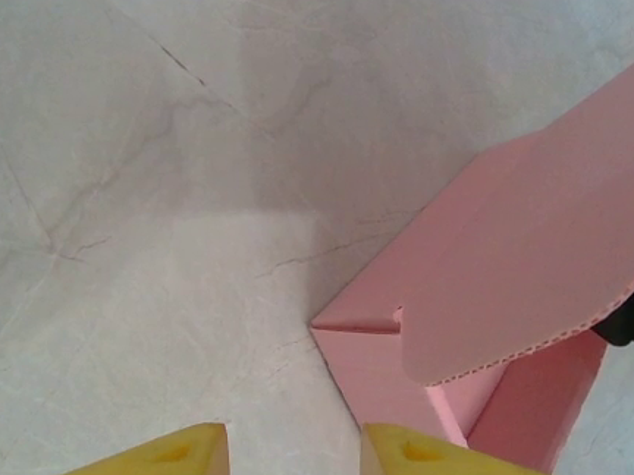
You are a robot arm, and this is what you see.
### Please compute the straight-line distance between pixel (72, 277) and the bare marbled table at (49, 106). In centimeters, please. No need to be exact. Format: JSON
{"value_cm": 4}

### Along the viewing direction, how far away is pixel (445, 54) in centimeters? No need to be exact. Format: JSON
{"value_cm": 28}

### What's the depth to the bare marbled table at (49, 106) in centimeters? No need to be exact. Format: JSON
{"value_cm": 14}

